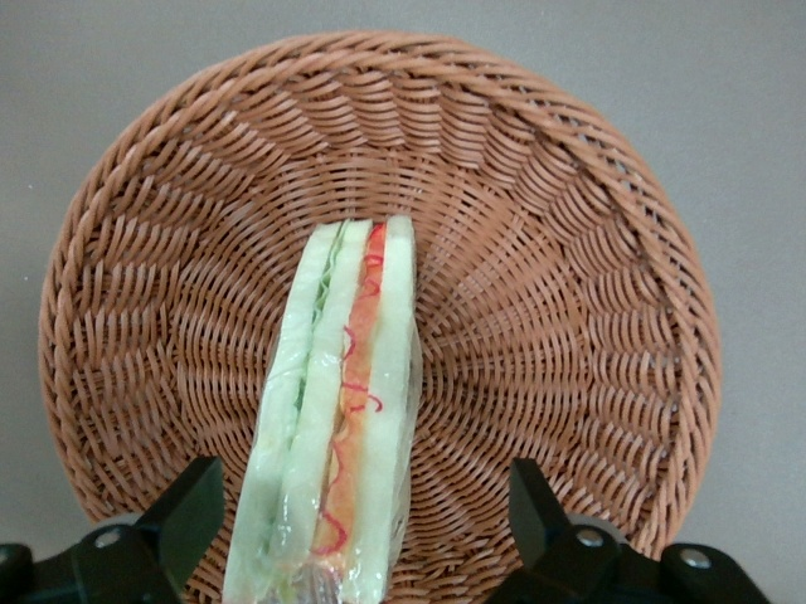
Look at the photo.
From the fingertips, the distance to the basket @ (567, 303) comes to 0.129 metres.
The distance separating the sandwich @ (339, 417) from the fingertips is 0.019 metres.
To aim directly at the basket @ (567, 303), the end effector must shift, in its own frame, up.
